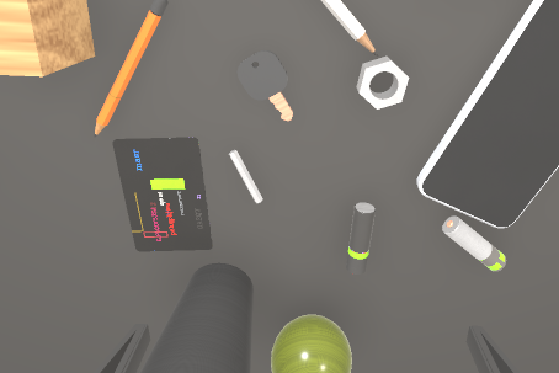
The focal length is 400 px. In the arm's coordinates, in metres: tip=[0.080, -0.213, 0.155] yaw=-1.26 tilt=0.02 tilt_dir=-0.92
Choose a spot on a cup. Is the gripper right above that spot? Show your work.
Cup: pixel (195, 369)
Spot straight below the gripper: (307, 138)
Error right in the picture ≈ -0.056 m
Error up in the picture ≈ -0.090 m
Picture right, in the arm's axes = (cos(yaw), sin(yaw)) = (cos(-1.26), sin(-1.26)) = (0.306, -0.952)
Picture up, in the arm's axes = (-sin(yaw), cos(yaw)) = (0.952, 0.306)
Move = error right × picture right + error up × picture up = -0.056 × (0.306, -0.952) + (-0.090) × (0.952, 0.306) = (-0.103, 0.026) m
New position = tip + move = (0.080, -0.213) + (-0.103, 0.026) = (-0.023, -0.187) m
Length of the move = √((-0.103)² + 0.026²) = 0.106 m
Lined up (within 0.02 m)? 0.106 ≥ 0.02, so no
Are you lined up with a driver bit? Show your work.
Driver bit: pixel (245, 176)
Spot straight below the gripper: (307, 138)
Error right in the picture ≈ -0.040 m
Error up in the picture ≈ -0.025 m
Picture right, in the arm's axes = (cos(yaw), sin(yaw)) = (cos(-1.26), sin(-1.26)) = (0.306, -0.952)
Picture up, in the arm's axes = (-sin(yaw), cos(yaw)) = (0.952, 0.306)
Move = error right × picture right + error up × picture up = -0.040 × (0.306, -0.952) + (-0.025) × (0.952, 0.306) = (-0.036, 0.030) m
New position = tip + move = (0.080, -0.213) + (-0.036, 0.030) = (0.044, -0.183) m
Length of the move = √((-0.036)² + 0.030²) = 0.047 m
Lined up (within 0.02 m)? 0.047 ≥ 0.02, so no
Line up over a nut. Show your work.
Nut: pixel (389, 94)
Spot straight below the gripper: (307, 138)
Error right in the picture ≈ 0.048 m
Error up in the picture ≈ 0.032 m
Picture right, in the arm's axes = (cos(yaw), sin(yaw)) = (cos(-1.26), sin(-1.26)) = (0.306, -0.952)
Picture up, in the arm's axes = (-sin(yaw), cos(yaw)) = (0.952, 0.306)
Move = error right × picture right + error up × picture up = 0.048 × (0.306, -0.952) + 0.032 × (0.952, 0.306) = (0.045, -0.036) m
New position = tip + move = (0.080, -0.213) + (0.045, -0.036) = (0.125, -0.249) m
Length of the move = √(0.045² + (-0.036)²) = 0.058 m
Lined up to begin with (within 0.02 m)? 0.058 ≥ 0.02, so no
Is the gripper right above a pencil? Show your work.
Pencil: pixel (131, 62)
Spot straight below the gripper: (307, 138)
Error right in the picture ≈ -0.101 m
Error up in the picture ≈ 0.048 m
Picture right, in the arm's axes = (cos(yaw), sin(yaw)) = (cos(-1.26), sin(-1.26)) = (0.306, -0.952)
Picture up, in the arm's axes = (-sin(yaw), cos(yaw)) = (0.952, 0.306)
Move = error right × picture right + error up × picture up = -0.101 × (0.306, -0.952) + 0.048 × (0.952, 0.306) = (0.015, 0.111) m
New position = tip + move = (0.080, -0.213) + (0.015, 0.111) = (0.095, -0.102) m
Length of the move = √(0.015² + 0.111²) = 0.112 m
Lined up (within 0.02 m)? 0.112 ≥ 0.02, so no
